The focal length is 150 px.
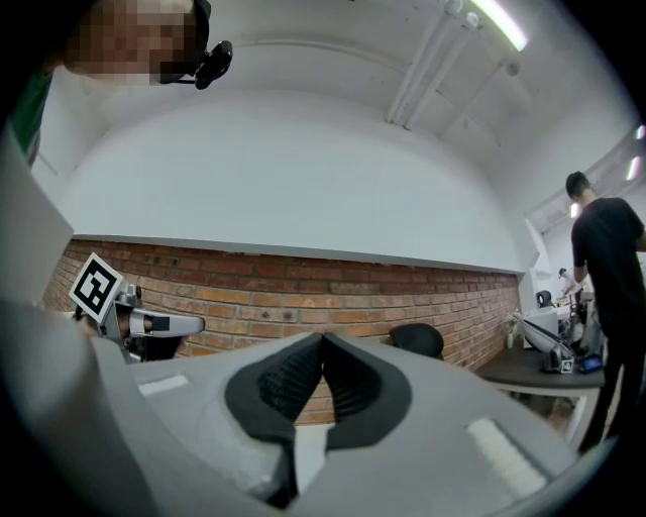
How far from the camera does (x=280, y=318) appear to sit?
0.547 metres

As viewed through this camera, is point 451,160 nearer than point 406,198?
No

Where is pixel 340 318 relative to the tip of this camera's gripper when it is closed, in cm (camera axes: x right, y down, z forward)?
(7.3, 19.4, 48.7)

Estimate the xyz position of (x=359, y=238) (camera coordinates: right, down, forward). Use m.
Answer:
(0.135, -0.073, 0.568)

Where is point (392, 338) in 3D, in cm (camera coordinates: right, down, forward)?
(23.5, 28.1, 46.7)

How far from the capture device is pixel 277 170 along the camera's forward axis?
0.607 meters

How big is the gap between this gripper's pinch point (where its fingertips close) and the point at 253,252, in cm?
52.6

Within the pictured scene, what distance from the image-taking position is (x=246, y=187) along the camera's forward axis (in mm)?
547

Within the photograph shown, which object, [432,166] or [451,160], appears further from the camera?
[451,160]

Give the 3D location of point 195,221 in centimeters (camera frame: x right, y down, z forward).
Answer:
(-47.9, -13.5, 45.8)

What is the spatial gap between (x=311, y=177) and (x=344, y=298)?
1.800 feet

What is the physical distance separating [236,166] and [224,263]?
440 mm

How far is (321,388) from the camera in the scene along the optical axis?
0.481m

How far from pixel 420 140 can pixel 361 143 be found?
86.8 cm

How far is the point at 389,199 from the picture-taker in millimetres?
683

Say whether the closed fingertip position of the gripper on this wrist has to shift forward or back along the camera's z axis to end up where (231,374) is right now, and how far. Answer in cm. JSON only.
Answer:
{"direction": "back", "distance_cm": 6.0}

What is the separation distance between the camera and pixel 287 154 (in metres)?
0.653

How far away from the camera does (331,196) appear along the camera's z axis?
612 millimetres

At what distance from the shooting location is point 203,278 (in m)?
0.530

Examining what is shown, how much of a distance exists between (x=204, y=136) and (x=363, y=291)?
48.67 inches

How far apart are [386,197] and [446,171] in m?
0.969

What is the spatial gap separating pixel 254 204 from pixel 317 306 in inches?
18.29

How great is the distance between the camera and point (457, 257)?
26.32 inches

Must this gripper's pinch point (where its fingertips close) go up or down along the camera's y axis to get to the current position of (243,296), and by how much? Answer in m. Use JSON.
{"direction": "down", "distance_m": 0.097}

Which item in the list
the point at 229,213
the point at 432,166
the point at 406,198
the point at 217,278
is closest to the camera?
the point at 229,213

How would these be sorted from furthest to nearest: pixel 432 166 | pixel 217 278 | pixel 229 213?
pixel 432 166
pixel 217 278
pixel 229 213

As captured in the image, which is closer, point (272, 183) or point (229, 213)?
point (229, 213)
